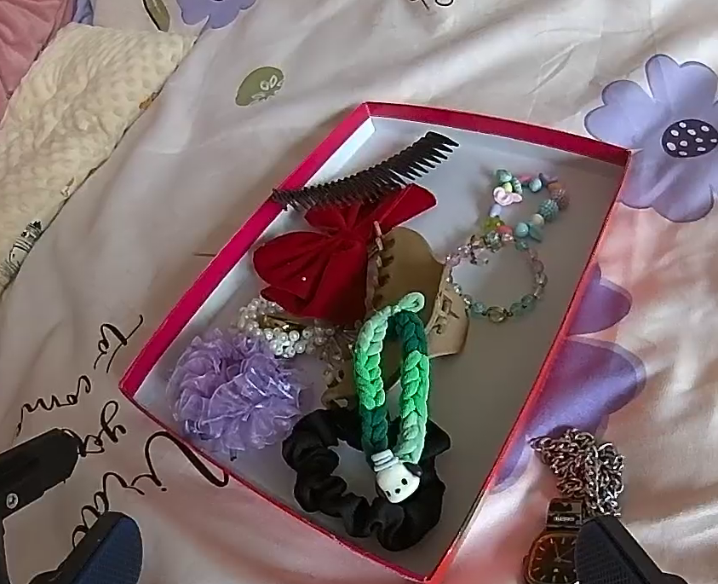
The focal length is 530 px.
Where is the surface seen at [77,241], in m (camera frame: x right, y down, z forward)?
(-0.267, -0.055, 0.449)

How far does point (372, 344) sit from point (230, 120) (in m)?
0.343

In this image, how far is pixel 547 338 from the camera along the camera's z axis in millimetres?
258

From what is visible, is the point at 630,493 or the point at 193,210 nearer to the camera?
the point at 630,493

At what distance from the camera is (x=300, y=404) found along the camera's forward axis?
259mm

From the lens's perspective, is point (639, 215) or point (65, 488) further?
point (639, 215)

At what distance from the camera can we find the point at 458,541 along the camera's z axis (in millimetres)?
186

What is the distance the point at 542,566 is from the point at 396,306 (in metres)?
0.135

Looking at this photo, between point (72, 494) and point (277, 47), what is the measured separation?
469 millimetres

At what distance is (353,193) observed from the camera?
1.138 feet

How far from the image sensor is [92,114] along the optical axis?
54.2 cm

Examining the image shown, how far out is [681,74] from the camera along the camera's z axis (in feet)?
1.078

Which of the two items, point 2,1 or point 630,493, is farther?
point 2,1

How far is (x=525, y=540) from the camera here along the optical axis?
0.206 metres

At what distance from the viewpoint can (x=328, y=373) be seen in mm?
270

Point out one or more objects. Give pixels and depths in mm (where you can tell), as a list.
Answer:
- black scrunchie (338, 491): 214 mm
- silver chain (587, 463)
- shallow red box (523, 429)
- purple scrunchie (238, 399): 252 mm
- green braided band (391, 382)

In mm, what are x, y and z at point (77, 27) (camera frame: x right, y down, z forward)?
(-407, -406, 626)

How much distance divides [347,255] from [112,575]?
0.769 feet
